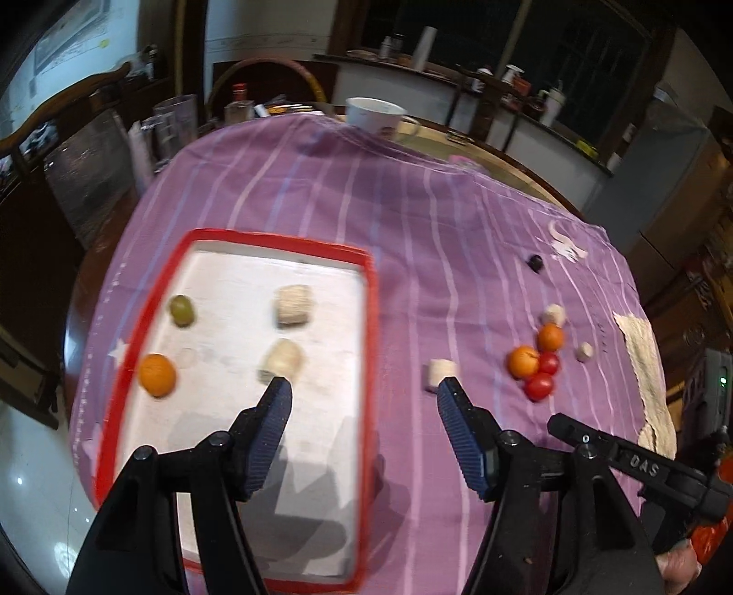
1. If I'm looking through this camera, how far away is the red-rimmed white tray at (372, 321) in centimetres?
23.6 cm.
2. If I'm looking through this camera, how far away is the white cup at (374, 115) in centimetres?
37.8 cm.
3. If I'm looking through this camera, how far away is the green fruit at (182, 309) in centimetres?
21.2 cm.
